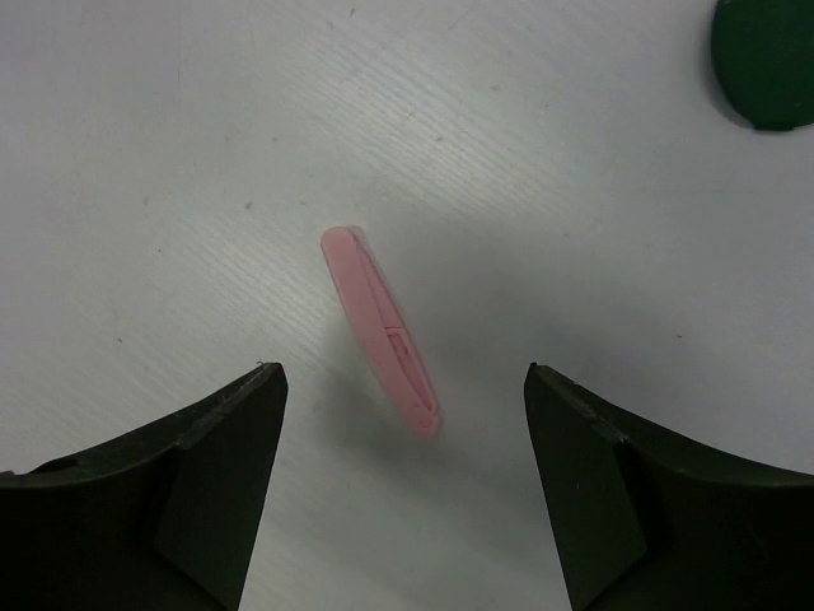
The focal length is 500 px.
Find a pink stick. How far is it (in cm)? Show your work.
Pixel: (382, 334)
Edges: (332, 228), (431, 437)
Apparent size = √((431 - 332)² + (437 - 228)²) = 231 px
Real size ≈ 8.2 cm
Depth = focal length × real size / apparent size = 500 × 8.2 / 231 = 17.7 cm
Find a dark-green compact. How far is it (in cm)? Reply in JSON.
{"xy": [768, 57], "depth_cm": 14.7}
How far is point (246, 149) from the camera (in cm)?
17.5
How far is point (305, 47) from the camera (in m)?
0.168
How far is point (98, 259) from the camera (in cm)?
18.7
